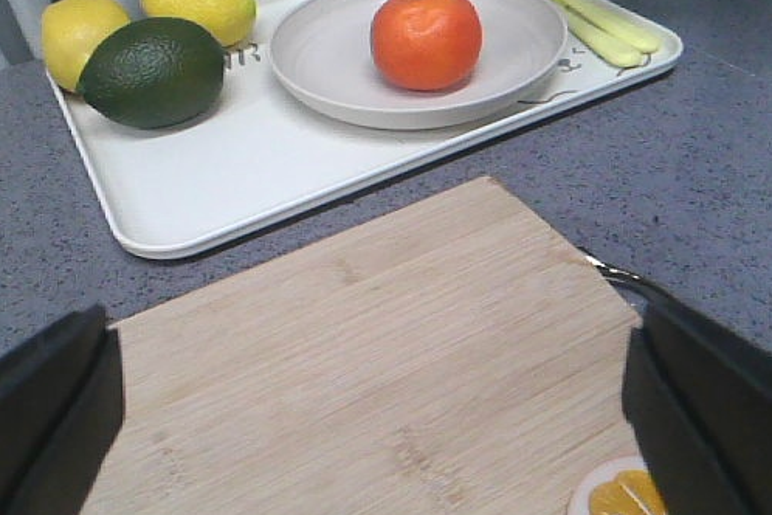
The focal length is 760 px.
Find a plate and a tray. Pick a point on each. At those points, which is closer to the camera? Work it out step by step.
Plate: at (320, 45), depth ~ 55.6 cm
Tray: at (186, 190), depth ~ 42.7 cm
Compare the depths: 42.7 < 55.6
Answer: tray
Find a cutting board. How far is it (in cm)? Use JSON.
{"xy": [382, 405], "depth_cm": 28.8}
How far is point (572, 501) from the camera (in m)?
0.25
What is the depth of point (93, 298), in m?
0.37
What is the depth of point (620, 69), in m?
0.50
